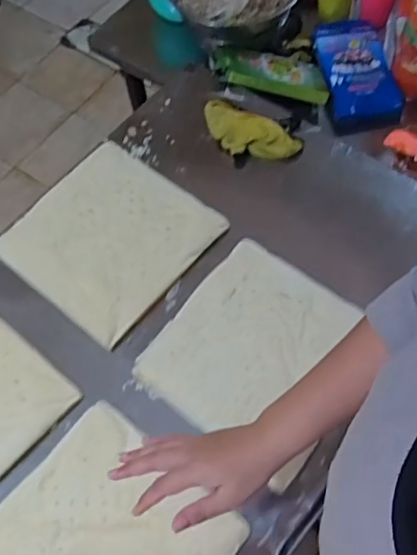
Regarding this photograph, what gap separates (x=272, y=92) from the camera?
3.187 feet

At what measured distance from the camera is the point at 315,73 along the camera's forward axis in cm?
100.1

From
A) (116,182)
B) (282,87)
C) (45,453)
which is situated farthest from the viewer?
(282,87)

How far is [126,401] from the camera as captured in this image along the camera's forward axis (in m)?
0.72

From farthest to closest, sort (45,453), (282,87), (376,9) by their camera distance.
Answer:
(376,9) → (282,87) → (45,453)

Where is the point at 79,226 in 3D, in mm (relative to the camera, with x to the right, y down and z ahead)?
(-187, -72, 822)

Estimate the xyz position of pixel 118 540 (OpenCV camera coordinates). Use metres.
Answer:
(-0.102, 0.299, 0.616)

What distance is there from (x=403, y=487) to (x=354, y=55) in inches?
38.47

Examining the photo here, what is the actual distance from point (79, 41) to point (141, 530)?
6.642 feet

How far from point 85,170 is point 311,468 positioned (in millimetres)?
536

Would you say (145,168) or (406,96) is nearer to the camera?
(145,168)

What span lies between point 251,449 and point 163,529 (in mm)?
186

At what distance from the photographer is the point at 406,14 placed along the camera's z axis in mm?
941

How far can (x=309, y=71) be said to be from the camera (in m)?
0.99

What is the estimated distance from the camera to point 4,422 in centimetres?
69.3

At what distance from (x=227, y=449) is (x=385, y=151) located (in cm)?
64.0

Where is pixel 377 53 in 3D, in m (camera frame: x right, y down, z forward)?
(0.302, -0.399, 1.044)

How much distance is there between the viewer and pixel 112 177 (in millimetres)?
861

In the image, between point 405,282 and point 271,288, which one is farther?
point 271,288

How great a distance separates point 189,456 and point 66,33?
2091mm

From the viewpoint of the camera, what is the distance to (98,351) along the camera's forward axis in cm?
74.7

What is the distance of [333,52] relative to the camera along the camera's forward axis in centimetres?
104.7

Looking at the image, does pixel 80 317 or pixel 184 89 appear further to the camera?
pixel 184 89
